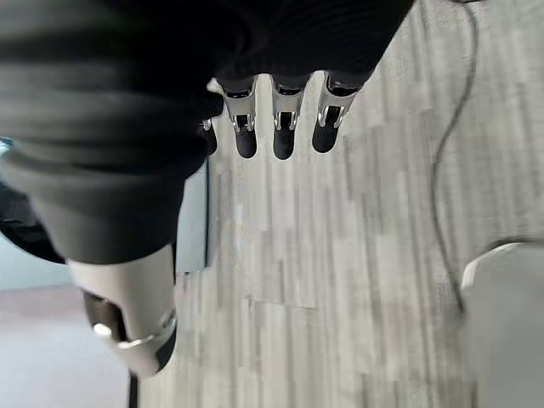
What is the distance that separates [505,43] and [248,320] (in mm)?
911

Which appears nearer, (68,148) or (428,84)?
(68,148)

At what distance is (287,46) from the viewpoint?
0.256 feet

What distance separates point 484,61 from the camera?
0.526m

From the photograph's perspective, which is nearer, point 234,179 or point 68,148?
point 68,148

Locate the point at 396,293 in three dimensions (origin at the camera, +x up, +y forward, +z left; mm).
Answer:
(-170, 596, -303)

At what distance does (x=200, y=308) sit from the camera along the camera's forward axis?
3.350 ft

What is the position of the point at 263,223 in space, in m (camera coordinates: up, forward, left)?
(-0.023, 0.865, -0.011)

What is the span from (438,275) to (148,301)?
0.620 m

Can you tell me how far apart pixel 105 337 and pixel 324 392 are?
0.755 m

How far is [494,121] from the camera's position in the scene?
51.0 cm

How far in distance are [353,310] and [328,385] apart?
205 millimetres

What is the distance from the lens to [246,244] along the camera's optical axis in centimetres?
90.3

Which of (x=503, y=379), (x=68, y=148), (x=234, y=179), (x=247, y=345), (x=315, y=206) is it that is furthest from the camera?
(x=234, y=179)

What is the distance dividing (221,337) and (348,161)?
0.717 metres

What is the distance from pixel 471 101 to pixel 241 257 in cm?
71.6

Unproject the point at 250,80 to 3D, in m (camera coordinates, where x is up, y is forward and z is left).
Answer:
(0.063, 0.124, 0.004)

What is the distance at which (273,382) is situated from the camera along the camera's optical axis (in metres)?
0.785

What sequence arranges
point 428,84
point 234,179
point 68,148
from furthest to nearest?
point 234,179
point 428,84
point 68,148

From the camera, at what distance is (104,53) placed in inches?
1.79

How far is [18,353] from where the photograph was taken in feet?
3.180

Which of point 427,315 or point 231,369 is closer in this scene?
point 427,315

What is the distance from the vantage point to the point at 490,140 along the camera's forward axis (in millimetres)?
512
